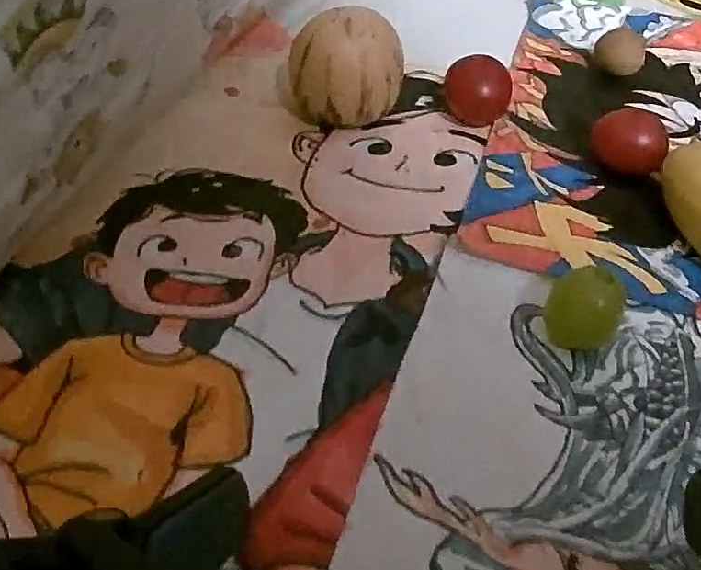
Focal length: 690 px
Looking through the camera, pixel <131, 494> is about 0.171 meters away.
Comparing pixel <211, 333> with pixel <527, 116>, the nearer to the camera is pixel <211, 333>.
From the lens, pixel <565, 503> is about 0.165 meters away.
